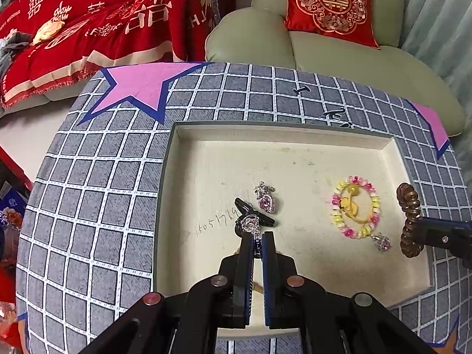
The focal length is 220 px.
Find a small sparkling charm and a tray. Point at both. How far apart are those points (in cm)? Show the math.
Small sparkling charm: pixel (263, 191), depth ≈ 21.8 cm
Tray: pixel (216, 163), depth ≈ 23.8 cm
Gap in the image plane ≈ 6.0 cm
Depth gap = 23.8 - 21.8 = 2.0 cm
Total distance = √(gap in the image plane² + depth gap²) = √(6.0² + 2.0²) = 6.3 cm
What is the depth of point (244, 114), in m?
0.276
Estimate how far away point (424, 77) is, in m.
0.609
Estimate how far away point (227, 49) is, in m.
0.461
